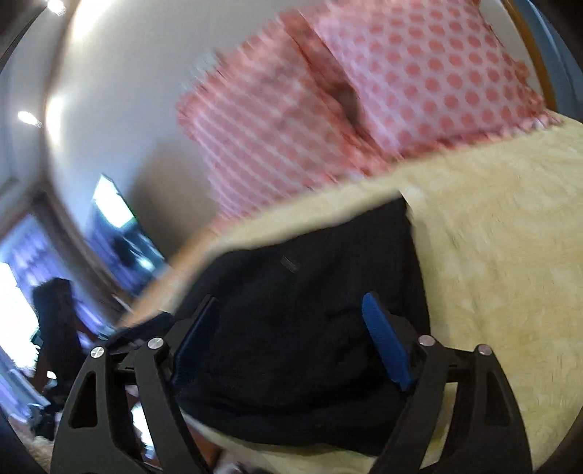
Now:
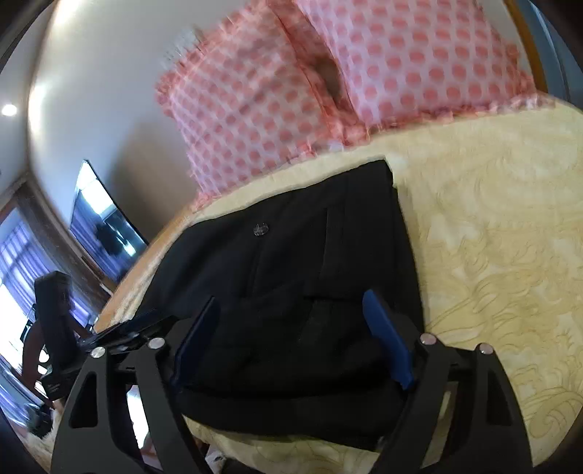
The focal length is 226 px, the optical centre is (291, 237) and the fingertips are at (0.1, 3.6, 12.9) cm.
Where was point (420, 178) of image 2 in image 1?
[436, 212]
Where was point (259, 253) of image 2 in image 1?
[290, 286]
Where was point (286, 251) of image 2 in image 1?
[315, 284]
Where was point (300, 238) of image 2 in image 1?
[327, 273]
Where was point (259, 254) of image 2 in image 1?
[290, 287]
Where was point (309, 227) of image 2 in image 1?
[335, 263]
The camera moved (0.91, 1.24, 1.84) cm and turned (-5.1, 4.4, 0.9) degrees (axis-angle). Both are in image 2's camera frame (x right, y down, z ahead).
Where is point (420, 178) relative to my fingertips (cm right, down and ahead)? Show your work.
In image 1: (436, 212)
Lens distortion: too large to triangulate
Estimated depth ≈ 19.8 cm
Right of the camera ≈ 13.3 cm
Down from the camera ≈ -6.1 cm
From the fingertips = (right, down, depth) - fingertips = (13.3, -6.1, 19.8) - (0.1, 3.6, 12.9) = (13.2, -9.7, 6.9) cm
Between the fingers? no
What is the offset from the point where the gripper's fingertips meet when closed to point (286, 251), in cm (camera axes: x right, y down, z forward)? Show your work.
In image 1: (315, 284)
Lens distortion: too large to triangulate
Estimated depth ≈ 17.5 cm
Right of the camera = (x - centre x) * depth / focal length = (286 - 291) * 17.5 / 226 = -0.4 cm
Down from the camera = (y - centre y) * depth / focal length = (251 - 237) * 17.5 / 226 = 1.1 cm
From the fingertips = (right, down, depth) - fingertips = (-0.4, 1.1, 17.5) - (0.1, 3.6, 12.9) = (-0.5, -2.5, 4.6) cm
Between the fingers? no
